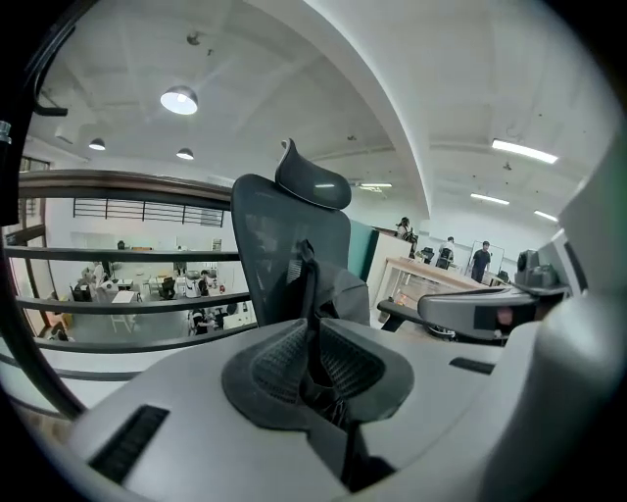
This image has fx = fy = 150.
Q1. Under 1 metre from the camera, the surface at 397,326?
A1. yep

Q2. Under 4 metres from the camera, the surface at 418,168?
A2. yep

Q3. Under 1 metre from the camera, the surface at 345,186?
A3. yep

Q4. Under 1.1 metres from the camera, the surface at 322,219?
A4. yep

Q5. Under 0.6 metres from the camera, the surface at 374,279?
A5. nope

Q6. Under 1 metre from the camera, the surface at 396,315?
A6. yep

